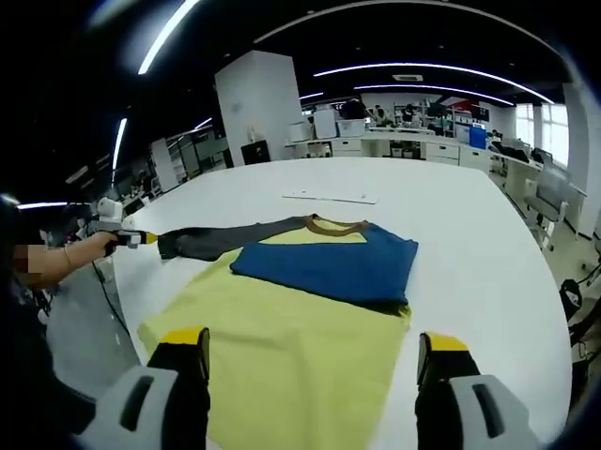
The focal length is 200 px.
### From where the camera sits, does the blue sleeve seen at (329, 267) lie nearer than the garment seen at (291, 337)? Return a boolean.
false

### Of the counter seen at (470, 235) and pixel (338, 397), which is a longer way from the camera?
the counter seen at (470, 235)

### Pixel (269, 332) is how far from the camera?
8.7 inches

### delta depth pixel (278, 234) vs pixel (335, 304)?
6.6 inches

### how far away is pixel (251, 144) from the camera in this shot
99.8 inches

